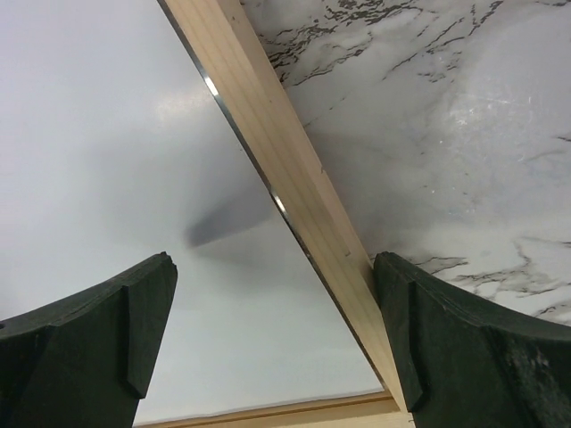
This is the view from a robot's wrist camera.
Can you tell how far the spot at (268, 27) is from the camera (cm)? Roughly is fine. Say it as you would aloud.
Thirteen centimetres.
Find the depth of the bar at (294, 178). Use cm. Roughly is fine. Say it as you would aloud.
Twelve centimetres.
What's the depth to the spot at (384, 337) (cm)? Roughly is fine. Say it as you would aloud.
Fourteen centimetres.
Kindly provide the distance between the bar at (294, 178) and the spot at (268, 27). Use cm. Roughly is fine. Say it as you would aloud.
Six centimetres.
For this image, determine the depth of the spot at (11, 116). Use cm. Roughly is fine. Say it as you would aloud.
Fifteen centimetres.
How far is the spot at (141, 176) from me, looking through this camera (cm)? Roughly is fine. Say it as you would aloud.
Fifteen centimetres.
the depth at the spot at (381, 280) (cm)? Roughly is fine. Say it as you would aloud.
Fourteen centimetres.
